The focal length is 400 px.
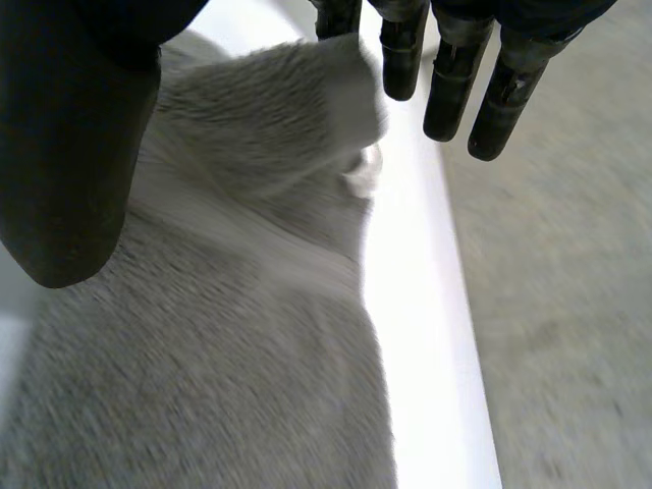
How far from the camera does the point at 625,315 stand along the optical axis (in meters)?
0.555

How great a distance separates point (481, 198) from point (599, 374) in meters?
0.323

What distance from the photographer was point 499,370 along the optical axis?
62.4cm

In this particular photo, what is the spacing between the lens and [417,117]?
0.704 metres

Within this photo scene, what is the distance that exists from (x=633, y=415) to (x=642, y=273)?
0.191 meters

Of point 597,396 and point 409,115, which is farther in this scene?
point 409,115

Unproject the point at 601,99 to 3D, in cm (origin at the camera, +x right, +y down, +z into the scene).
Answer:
(45.3, -23.0, 64.5)

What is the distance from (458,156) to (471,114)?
86mm

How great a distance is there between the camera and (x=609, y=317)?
1.852 feet

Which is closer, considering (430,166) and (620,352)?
(620,352)

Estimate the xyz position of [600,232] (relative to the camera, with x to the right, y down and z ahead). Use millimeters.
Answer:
(418, -13, 598)

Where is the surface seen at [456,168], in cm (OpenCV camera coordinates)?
(25.3, -13.6, 75.3)

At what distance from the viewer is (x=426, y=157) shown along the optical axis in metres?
0.694

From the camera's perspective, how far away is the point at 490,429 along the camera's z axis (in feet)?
1.977

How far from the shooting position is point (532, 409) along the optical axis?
586 mm

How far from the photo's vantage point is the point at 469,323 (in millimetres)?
649

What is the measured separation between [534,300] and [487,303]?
2.76 inches

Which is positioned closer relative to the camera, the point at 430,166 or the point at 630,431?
the point at 630,431

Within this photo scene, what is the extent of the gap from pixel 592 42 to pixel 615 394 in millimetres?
568

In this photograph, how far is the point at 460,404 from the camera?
20.91 inches

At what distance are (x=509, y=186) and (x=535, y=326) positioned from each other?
0.238m
